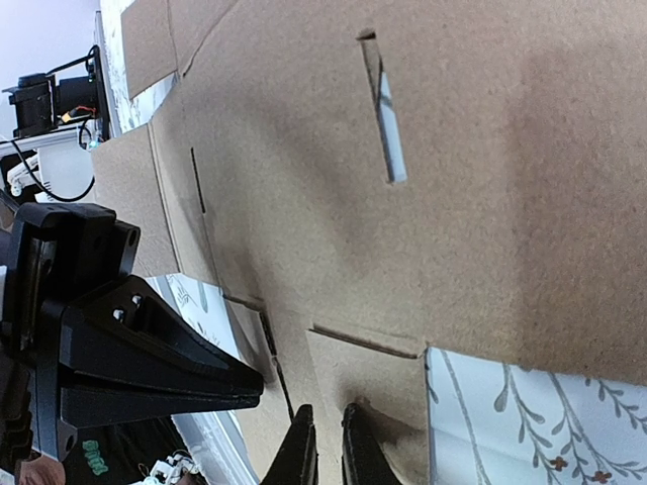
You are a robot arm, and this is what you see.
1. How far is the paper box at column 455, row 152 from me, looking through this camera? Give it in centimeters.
approximately 5.7 cm
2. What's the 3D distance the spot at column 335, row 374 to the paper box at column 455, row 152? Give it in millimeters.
approximately 72 mm
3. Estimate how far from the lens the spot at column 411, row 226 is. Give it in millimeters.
approximately 68 mm
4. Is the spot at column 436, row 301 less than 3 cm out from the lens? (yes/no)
no
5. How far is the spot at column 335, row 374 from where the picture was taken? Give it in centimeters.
approximately 9.8 cm
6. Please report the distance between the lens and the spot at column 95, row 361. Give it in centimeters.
approximately 9.6 cm
